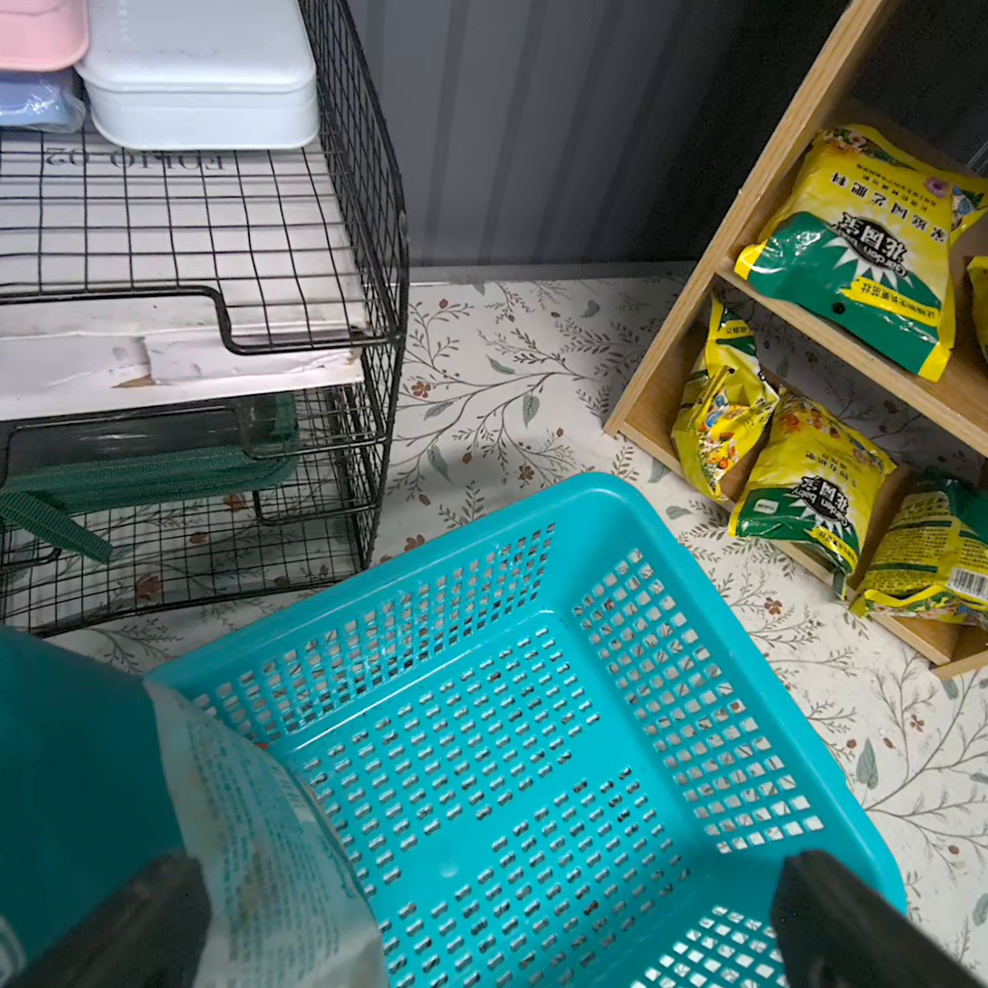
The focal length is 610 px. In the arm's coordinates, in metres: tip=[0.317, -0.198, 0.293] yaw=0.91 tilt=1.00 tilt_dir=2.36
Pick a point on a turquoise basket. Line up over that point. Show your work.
Turquoise basket: at (547, 736)
Where the gripper would land: (387, 901)
Gap right in the image ~ 0.095 m
Gap up in the image ~ 0.086 m
Image right, in the arm's axes = (cos(yaw), sin(yaw)) = (cos(0.91), sin(0.91)) = (0.614, 0.790)
Image up, in the arm's axes = (-sin(yaw), cos(yaw)) = (-0.790, 0.614)
Move = gap right * image right + gap up * image up = 0.095 * (0.614, 0.790) + 0.086 * (-0.790, 0.614) = (-0.010, 0.128) m
New position = tip + move = (0.317, -0.198) + (-0.010, 0.128) = (0.307, -0.070) m
Length of the move = sqrt((-0.010)**2 + 0.128**2) = 0.128 m
Lined up before the move (within 0.02 m)? 0.128 >= 0.02, so no
